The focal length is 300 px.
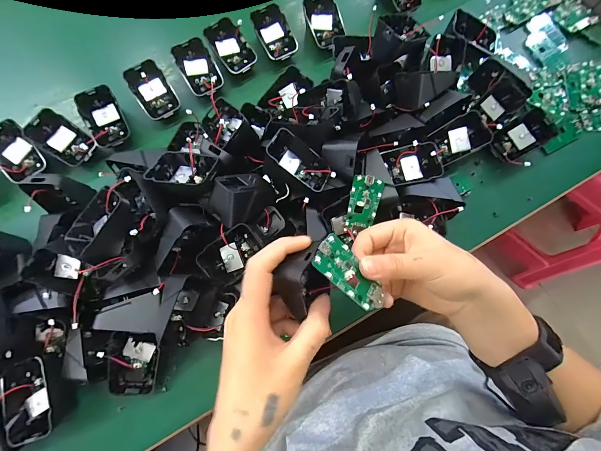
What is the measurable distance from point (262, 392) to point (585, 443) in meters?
0.218

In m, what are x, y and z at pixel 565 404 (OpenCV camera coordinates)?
(0.250, 0.168, 0.285)

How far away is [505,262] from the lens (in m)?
1.045

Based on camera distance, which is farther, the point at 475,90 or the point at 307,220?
the point at 475,90

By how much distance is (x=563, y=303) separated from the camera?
102.0 centimetres

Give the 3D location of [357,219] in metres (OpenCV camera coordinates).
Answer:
(0.062, -0.007, 0.330)

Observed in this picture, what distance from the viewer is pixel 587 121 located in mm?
403

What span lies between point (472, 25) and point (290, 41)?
0.241 metres

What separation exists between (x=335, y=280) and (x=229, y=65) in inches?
13.38

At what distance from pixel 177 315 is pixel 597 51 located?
658 mm

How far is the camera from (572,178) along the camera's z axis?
1.281 feet

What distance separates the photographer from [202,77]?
40.2cm

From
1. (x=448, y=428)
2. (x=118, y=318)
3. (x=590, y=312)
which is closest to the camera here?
(x=448, y=428)

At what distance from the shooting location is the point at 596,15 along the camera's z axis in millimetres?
431

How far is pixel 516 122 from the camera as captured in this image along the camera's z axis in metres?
0.368

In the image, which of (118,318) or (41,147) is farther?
(41,147)

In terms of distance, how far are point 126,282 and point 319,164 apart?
23.2 cm

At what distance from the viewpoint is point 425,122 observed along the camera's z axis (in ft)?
1.147

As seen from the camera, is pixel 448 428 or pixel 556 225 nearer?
pixel 448 428

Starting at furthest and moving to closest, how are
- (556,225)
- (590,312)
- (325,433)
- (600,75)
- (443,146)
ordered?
(556,225) > (590,312) > (600,75) > (443,146) > (325,433)

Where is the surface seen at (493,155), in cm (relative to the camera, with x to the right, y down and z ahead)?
(24.1, -8.8, 37.7)

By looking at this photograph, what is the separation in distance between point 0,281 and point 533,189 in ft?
1.966

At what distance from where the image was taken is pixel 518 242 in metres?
0.926
